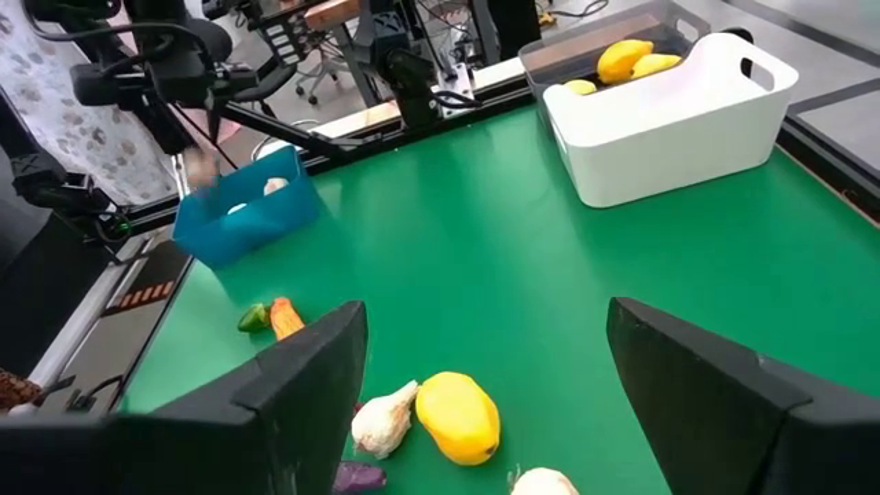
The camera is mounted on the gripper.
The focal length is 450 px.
> Determine the left-right offset of the carrot at column 285, row 321 from the fingertips. Give it in centimetres. Digits only. Positive means right.
-16.2
> How much does the wrist need to advance for the fingertips to be even with the carrot at column 285, row 321, in centimetres? Digits only.
28.8
